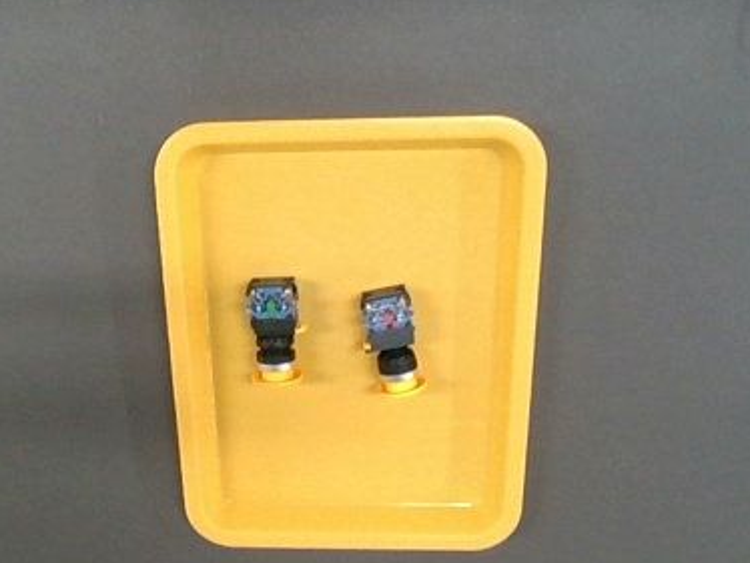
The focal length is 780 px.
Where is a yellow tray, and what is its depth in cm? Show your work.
Position in the image: (349, 207)
Opposite edges: (169, 332), (534, 332)
Apparent size = 534 - 169 = 365 px
Physical size ≈ 26.4 cm
Depth = focal length * physical size / apparent size = 780 * 26.4 / 365 = 56.4 cm
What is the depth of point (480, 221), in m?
0.557
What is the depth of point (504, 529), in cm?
61.3
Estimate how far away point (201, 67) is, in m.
0.540
